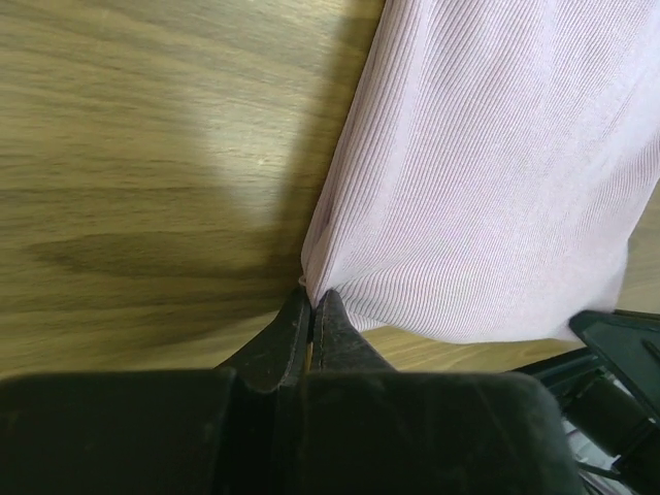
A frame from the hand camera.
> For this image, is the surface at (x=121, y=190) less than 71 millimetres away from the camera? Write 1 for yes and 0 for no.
0
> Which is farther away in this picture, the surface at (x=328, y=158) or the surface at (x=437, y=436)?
the surface at (x=328, y=158)
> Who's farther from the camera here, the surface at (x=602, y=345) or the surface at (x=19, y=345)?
the surface at (x=602, y=345)
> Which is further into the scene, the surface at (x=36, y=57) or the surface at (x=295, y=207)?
the surface at (x=295, y=207)
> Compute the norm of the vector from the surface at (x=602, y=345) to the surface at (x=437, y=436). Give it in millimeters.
~247 millimetres
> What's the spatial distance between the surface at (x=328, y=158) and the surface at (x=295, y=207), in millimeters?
~19 millimetres
